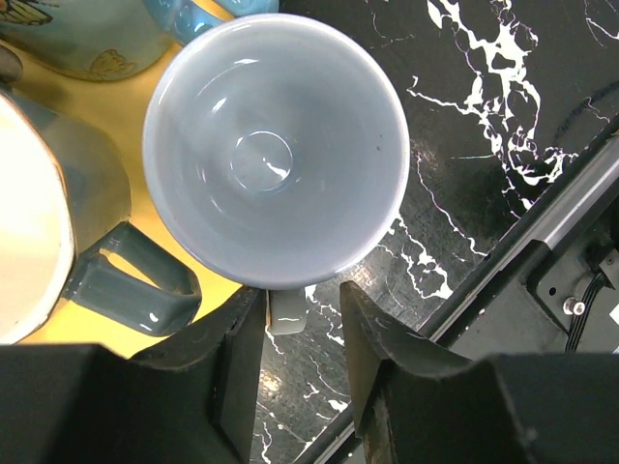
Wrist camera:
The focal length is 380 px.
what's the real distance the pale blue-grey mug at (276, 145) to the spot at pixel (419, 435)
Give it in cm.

12.9 cm

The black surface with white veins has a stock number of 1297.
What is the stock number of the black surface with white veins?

Its stock number is 1297.

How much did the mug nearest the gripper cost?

I can't tell its price from the photo.

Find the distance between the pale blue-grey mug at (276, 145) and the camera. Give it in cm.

16.3 cm

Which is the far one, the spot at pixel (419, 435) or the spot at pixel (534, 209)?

the spot at pixel (534, 209)

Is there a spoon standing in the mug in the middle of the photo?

No, there isn't.

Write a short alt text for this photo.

A dark two-fingered gripper reaches toward the handle of a grey mug, with other mugs beside it on a yellow surface.

